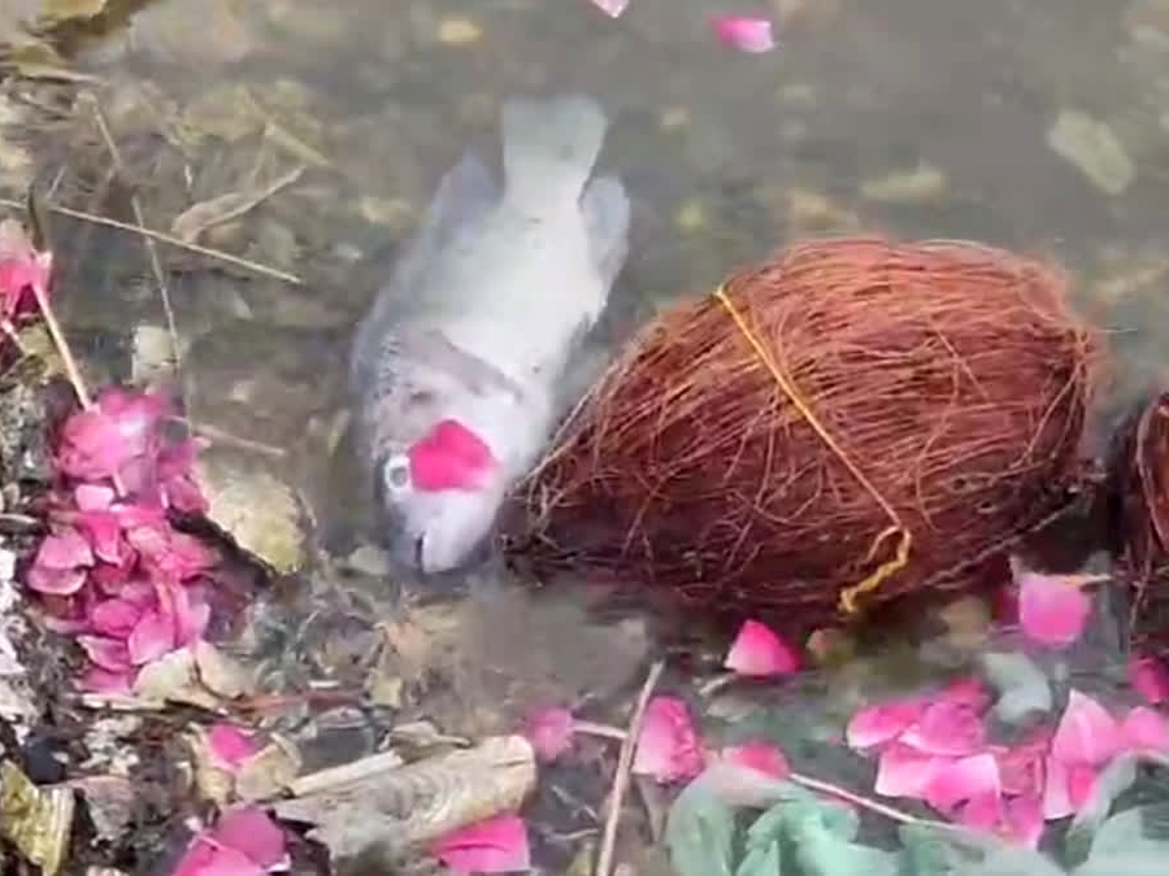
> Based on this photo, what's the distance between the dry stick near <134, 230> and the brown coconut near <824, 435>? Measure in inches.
8 inches or so.
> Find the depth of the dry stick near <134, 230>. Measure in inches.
That's 34 inches.
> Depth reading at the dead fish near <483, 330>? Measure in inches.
Around 33 inches.
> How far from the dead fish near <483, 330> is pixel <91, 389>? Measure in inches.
approx 4 inches
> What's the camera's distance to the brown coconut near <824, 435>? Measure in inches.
The brown coconut near <824, 435> sits about 30 inches away.
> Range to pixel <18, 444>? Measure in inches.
Around 32 inches.
